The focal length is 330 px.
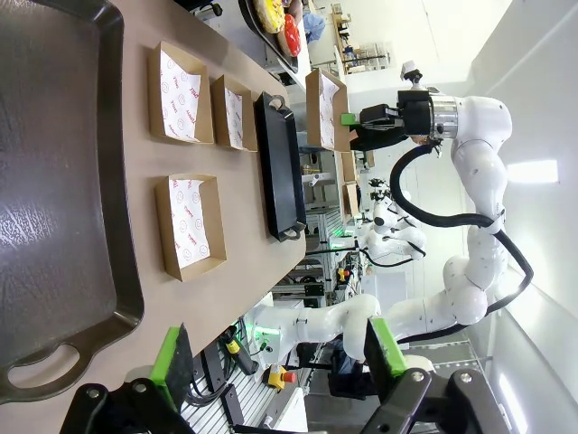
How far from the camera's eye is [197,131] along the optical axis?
1.696ft

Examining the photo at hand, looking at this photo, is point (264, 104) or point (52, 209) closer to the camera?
point (52, 209)

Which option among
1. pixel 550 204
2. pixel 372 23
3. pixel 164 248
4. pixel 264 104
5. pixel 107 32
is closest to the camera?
pixel 107 32

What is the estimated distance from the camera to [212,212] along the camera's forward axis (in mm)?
529

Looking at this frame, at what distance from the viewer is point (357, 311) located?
93.4 centimetres

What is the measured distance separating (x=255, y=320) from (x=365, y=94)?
3863 millimetres

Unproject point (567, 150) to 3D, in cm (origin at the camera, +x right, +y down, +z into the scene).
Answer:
(213.9, -54.0, 179.5)

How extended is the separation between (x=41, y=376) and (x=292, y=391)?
109.7cm

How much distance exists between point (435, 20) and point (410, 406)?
15.765 feet

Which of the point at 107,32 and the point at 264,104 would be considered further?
the point at 264,104

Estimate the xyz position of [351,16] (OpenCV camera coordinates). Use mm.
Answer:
(893, -2867, 3910)

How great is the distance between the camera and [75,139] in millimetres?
286

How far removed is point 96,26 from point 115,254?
277mm

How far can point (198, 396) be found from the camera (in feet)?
2.181

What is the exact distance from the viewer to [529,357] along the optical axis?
237.5 cm

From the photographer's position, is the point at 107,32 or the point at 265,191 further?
the point at 265,191

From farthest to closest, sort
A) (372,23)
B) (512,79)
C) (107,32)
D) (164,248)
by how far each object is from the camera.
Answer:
(372,23), (512,79), (164,248), (107,32)

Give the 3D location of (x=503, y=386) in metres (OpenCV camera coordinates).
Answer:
(2.490, 1.909, 2.846)

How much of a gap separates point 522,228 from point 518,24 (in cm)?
200.3

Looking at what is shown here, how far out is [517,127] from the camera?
2588 millimetres

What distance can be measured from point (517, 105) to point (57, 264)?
3552mm

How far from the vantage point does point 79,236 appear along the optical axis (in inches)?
11.32

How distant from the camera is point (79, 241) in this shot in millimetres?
288
